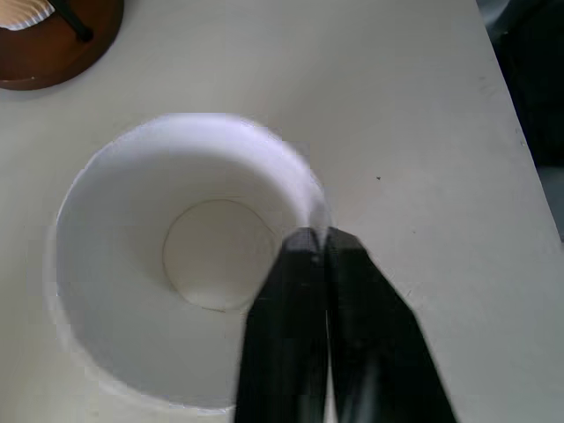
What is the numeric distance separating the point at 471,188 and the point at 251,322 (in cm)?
15.4

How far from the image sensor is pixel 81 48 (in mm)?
180

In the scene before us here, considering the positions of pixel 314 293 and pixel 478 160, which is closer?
pixel 314 293

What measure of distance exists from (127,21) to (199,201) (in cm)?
12.0

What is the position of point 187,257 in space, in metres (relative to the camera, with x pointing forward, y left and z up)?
(0.154, 0.042, -0.020)

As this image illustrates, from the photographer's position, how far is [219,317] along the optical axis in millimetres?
145

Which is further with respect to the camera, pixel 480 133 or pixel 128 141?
pixel 480 133

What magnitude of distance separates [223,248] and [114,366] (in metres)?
0.08

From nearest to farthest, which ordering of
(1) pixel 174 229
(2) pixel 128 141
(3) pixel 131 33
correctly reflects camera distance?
(2) pixel 128 141
(1) pixel 174 229
(3) pixel 131 33

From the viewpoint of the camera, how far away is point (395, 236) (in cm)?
16.9

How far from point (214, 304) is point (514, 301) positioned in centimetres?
14.0

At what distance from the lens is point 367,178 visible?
17.4cm

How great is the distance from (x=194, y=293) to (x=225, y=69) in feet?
0.38

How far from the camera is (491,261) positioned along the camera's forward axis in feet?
0.55

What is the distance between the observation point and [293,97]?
0.593ft

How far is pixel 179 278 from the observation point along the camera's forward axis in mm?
152

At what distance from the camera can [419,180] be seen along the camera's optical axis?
0.17m

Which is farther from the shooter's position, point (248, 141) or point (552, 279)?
point (552, 279)

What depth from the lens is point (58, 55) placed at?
179 millimetres

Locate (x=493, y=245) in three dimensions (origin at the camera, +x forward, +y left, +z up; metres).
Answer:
(0.168, -0.103, -0.016)

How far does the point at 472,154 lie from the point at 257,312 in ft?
0.53

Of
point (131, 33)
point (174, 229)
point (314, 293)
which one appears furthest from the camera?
point (131, 33)

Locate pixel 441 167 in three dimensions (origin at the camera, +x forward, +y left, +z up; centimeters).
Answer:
(17.6, -8.1, 2.3)
